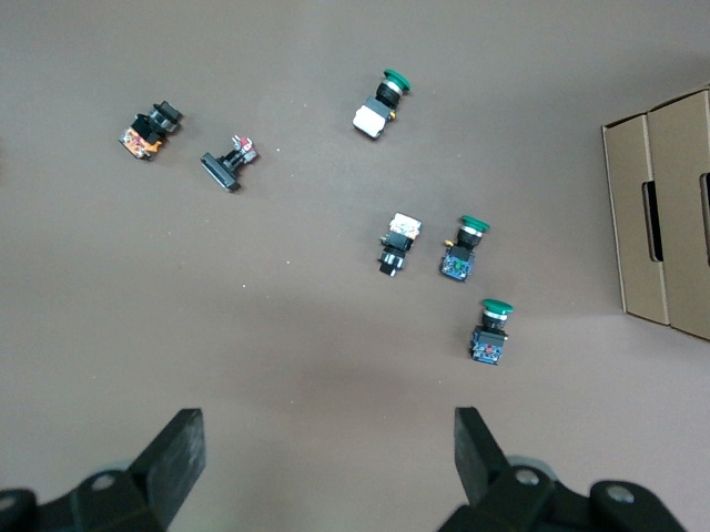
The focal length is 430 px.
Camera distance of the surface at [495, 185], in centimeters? 54.3 centimeters
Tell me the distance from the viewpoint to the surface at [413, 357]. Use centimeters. 57.0 centimeters
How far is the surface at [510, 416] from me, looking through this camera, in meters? 0.572 meters
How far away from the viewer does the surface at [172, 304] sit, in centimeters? 57.9 centimeters
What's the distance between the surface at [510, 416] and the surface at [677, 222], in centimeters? 30.7 centimeters
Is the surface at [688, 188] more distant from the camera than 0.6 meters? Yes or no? No
